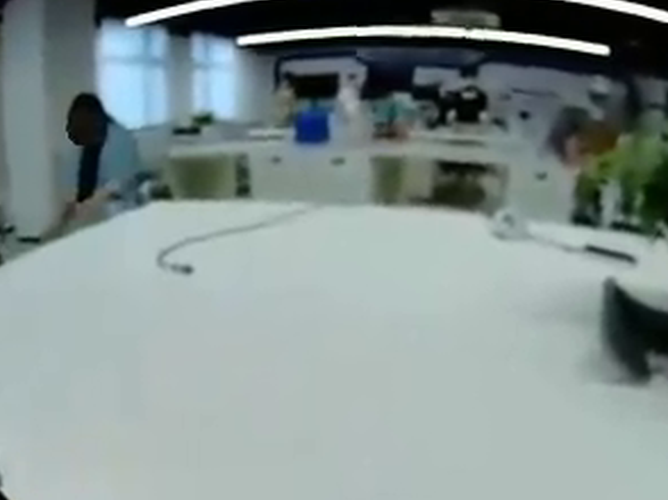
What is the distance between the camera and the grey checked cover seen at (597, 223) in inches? not visible
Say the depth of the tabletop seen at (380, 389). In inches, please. about 16.3 inches
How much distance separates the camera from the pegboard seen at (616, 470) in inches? no pegboard in view
